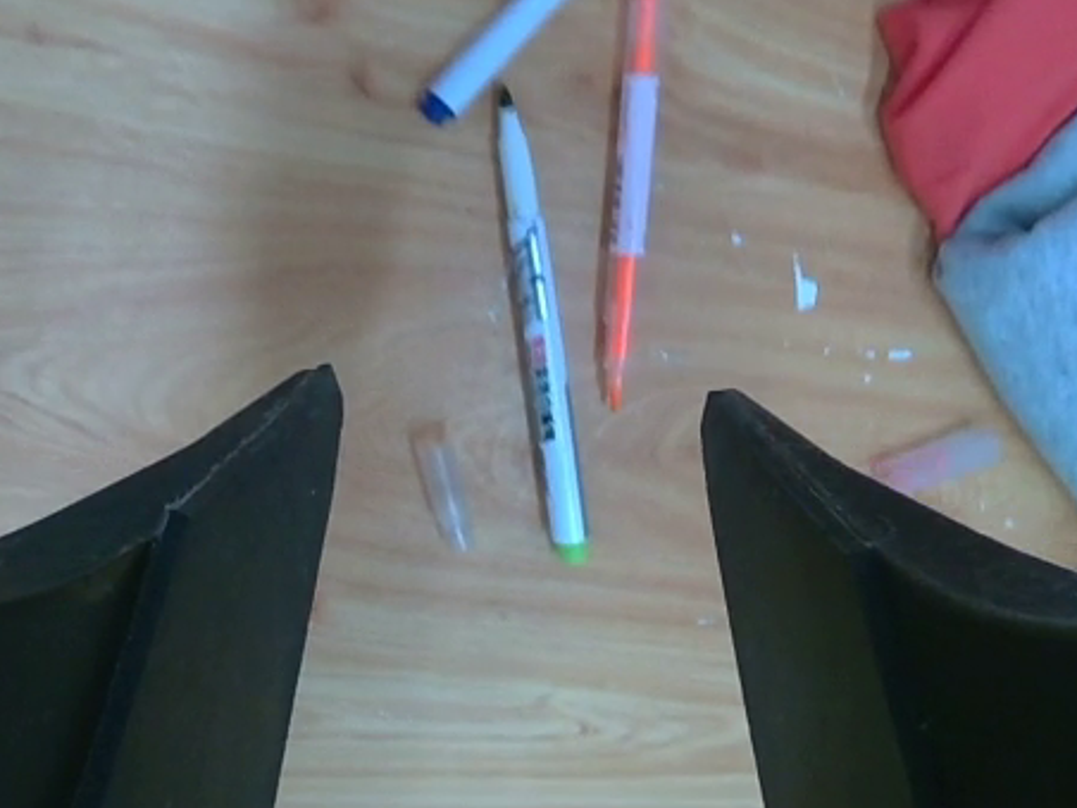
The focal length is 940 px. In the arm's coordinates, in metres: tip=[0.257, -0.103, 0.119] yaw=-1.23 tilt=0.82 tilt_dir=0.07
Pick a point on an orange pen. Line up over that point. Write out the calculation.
Orange pen: at (642, 63)
Spot straight below the gripper: (414, 317)
Error right in the image ≈ 0.060 m
Error up in the image ≈ 0.070 m
Image right, in the arm's axes = (cos(yaw), sin(yaw)) = (cos(-1.23), sin(-1.23)) = (0.334, -0.942)
Image up, in the arm's axes = (-sin(yaw), cos(yaw)) = (0.942, 0.334)
Move = error right * image right + error up * image up = 0.060 * (0.334, -0.942) + 0.070 * (0.942, 0.334) = (0.086, -0.033) m
Goal = tip + move = (0.257, -0.103) + (0.086, -0.033) = (0.343, -0.136) m
Length of the move = sqrt(0.086^2 + (-0.033)^2) = 0.092 m
Lined up to begin with (within 0.02 m)? 0.092 >= 0.02, so no
